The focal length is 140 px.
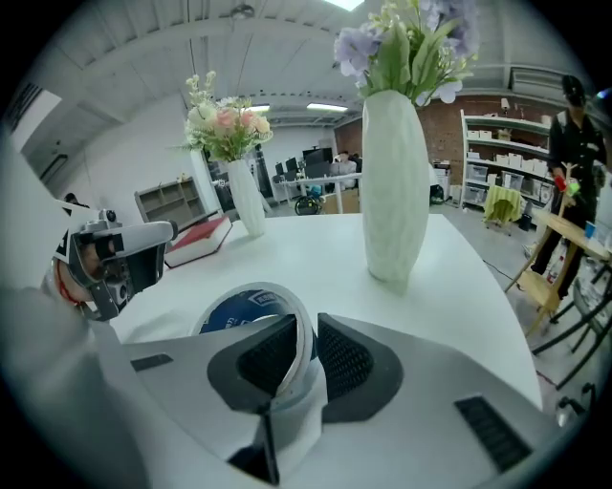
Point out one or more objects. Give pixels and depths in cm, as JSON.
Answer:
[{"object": "blue inner label", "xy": [229, 314], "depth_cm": 11.6}]

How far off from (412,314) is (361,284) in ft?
0.236

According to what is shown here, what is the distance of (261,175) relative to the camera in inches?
171.32

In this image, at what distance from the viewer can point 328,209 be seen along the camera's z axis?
2.130m

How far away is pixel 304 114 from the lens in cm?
348.7

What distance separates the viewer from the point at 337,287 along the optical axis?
18.4 centimetres

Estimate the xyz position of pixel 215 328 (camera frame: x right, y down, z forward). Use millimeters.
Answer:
(-83, 76, 108)

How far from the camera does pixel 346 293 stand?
0.173 m

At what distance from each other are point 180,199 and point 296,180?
7.633 ft

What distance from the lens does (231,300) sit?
0.385ft

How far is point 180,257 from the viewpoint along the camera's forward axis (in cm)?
33.7

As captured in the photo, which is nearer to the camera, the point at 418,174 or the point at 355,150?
the point at 418,174

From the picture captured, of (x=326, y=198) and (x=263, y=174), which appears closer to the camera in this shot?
(x=326, y=198)

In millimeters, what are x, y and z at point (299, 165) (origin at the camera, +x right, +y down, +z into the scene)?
(-162, -1781, 3042)

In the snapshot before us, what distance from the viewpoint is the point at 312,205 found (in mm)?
2561

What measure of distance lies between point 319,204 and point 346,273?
2589mm

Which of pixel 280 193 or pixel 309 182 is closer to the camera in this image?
pixel 309 182

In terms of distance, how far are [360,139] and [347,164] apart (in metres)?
2.678
